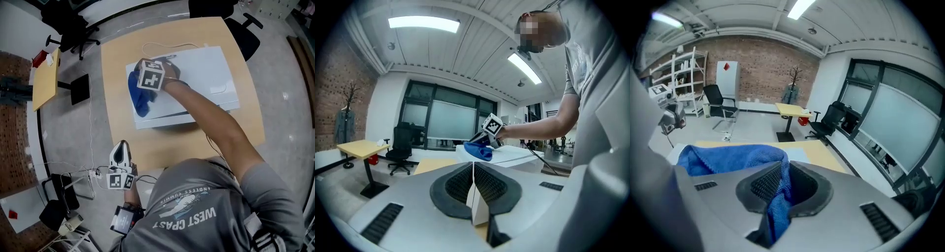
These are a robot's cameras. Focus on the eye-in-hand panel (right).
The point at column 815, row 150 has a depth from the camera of 0.56 m.
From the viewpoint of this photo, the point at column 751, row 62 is 1.79 m away.
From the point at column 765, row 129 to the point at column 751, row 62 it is 2.16 m.
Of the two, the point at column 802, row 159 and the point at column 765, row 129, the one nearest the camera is the point at column 802, row 159.
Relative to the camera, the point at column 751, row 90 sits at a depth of 2.29 m.
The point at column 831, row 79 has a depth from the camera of 1.90 m.
